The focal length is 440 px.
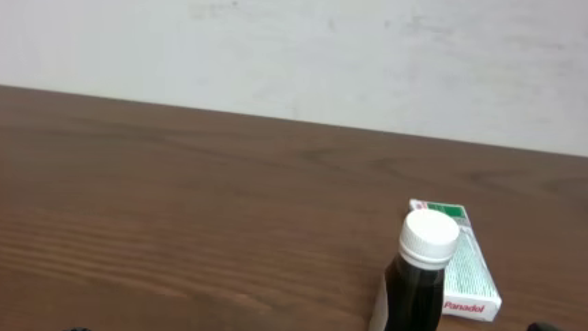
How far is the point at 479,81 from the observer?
56.9 centimetres

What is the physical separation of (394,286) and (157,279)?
18.8cm

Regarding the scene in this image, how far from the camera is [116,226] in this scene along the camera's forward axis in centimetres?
39.1

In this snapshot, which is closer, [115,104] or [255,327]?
[255,327]

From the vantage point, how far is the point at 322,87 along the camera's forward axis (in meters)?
0.600

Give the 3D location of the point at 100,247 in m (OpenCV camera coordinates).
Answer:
(-0.161, 0.068, 0.366)

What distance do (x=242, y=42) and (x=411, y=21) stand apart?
0.700ft

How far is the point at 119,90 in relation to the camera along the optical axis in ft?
2.100

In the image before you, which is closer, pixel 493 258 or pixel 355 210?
pixel 493 258

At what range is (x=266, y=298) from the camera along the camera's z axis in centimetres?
32.9

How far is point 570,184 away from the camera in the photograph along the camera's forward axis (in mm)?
530

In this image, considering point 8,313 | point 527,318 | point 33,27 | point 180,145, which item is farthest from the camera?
point 33,27

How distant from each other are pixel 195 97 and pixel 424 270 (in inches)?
18.63

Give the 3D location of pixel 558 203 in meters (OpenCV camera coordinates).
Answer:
(0.297, 0.043, 0.488)

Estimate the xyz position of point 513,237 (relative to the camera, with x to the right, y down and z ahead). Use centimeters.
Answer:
(21.4, 7.1, 42.3)

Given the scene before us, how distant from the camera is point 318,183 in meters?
0.485

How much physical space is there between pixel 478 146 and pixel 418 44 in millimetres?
165

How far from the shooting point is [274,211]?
431mm

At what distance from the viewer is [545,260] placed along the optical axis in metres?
0.395

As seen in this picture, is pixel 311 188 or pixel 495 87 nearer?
pixel 311 188

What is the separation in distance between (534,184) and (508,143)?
0.322 feet

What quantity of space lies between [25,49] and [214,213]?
41.9 cm

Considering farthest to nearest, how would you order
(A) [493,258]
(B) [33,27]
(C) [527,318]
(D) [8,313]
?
(B) [33,27] > (A) [493,258] > (C) [527,318] > (D) [8,313]
